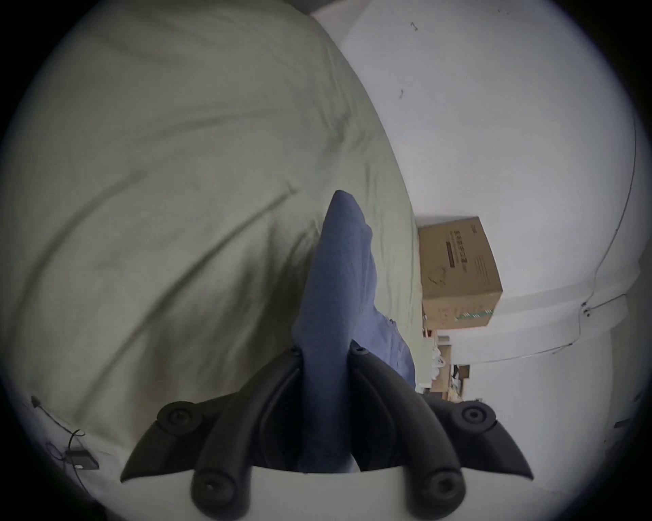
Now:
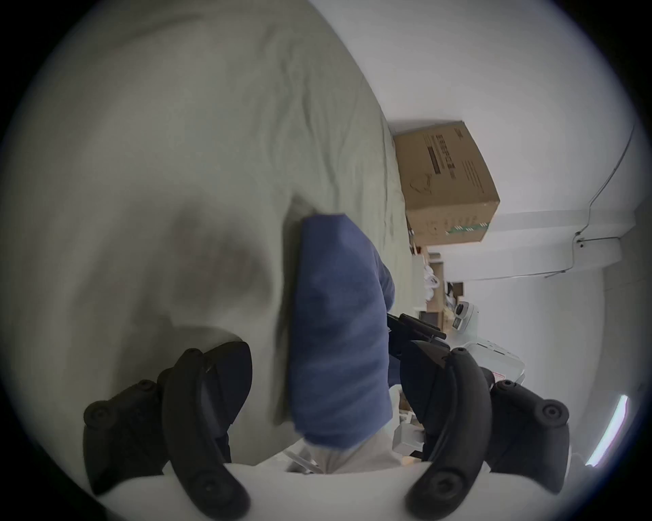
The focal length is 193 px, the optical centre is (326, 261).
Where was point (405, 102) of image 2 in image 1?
[431, 201]
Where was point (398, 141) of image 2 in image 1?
[421, 235]
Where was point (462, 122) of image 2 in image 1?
[477, 218]
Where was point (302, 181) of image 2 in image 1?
[380, 295]
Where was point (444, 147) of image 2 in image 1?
[460, 243]
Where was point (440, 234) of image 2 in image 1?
[450, 319]
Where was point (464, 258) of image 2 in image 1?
[472, 342]
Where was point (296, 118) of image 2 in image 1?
[379, 256]
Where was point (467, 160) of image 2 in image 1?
[478, 255]
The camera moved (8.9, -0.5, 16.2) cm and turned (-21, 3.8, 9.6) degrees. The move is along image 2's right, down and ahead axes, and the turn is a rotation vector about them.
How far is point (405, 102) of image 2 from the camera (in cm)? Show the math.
In image 1: (431, 201)
Lens distortion: too large to triangulate
Estimated depth ~ 77.1 cm
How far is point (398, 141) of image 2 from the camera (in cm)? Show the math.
In image 1: (421, 235)
Lens distortion: too large to triangulate
Estimated depth ~ 99.3 cm
